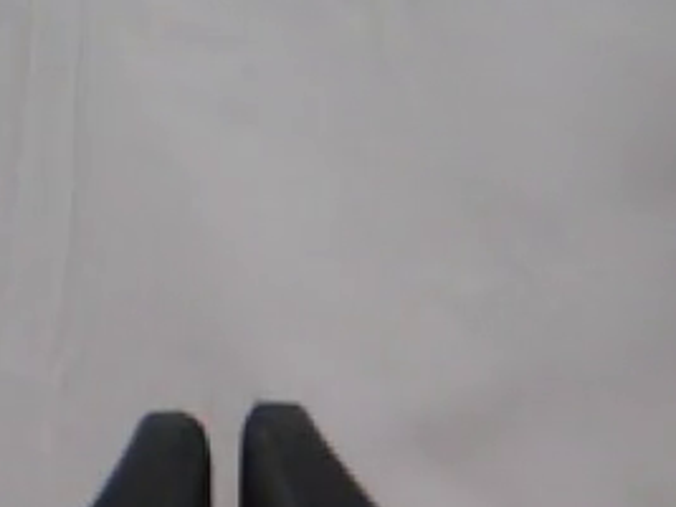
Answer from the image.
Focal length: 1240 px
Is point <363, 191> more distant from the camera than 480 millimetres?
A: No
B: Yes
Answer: B: Yes
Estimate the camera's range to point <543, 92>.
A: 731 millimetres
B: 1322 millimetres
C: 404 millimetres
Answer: A: 731 millimetres
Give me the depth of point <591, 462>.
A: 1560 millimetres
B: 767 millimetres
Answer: B: 767 millimetres
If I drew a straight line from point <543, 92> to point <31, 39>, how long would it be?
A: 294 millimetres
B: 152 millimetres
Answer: A: 294 millimetres
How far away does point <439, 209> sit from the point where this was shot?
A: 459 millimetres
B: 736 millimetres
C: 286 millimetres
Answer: B: 736 millimetres
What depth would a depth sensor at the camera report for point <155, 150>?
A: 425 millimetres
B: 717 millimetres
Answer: B: 717 millimetres
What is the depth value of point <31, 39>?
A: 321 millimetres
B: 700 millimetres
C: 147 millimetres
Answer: B: 700 millimetres
